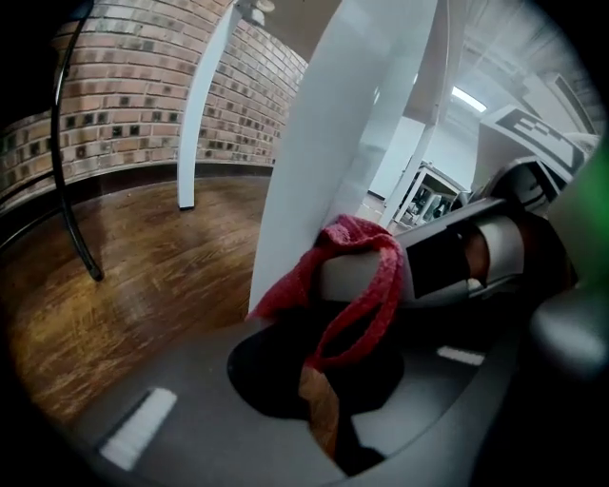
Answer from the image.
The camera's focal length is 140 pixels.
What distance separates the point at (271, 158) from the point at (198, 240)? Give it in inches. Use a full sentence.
The point at (271, 158) and the point at (198, 240) are 43.0 in apart.

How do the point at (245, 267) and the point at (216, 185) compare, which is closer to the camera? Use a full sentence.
When the point at (245, 267) and the point at (216, 185) are compared by distance to the camera, the closer is the point at (245, 267).

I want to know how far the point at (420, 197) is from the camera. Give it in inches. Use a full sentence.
In camera coordinates, the point at (420, 197) has a depth of 95.9 in.

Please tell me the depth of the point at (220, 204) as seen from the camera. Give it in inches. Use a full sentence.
Measured from the camera, the point at (220, 204) is 21.2 in away.

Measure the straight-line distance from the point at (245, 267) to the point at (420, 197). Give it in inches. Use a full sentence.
The distance from the point at (245, 267) to the point at (420, 197) is 133.0 in.

